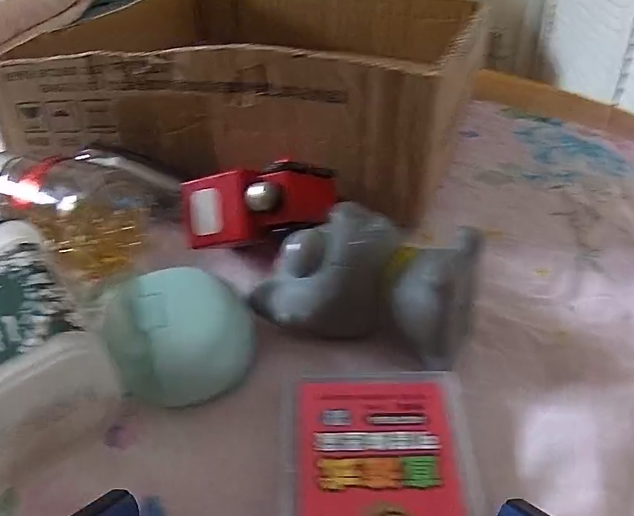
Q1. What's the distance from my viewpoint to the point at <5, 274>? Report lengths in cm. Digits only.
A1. 16.6

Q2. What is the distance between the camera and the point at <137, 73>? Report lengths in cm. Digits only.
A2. 24.3

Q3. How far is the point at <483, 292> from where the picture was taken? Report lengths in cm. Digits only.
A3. 22.0

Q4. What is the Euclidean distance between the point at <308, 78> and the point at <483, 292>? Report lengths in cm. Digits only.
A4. 11.2

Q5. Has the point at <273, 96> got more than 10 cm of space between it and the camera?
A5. yes

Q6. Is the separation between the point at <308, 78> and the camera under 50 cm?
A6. yes

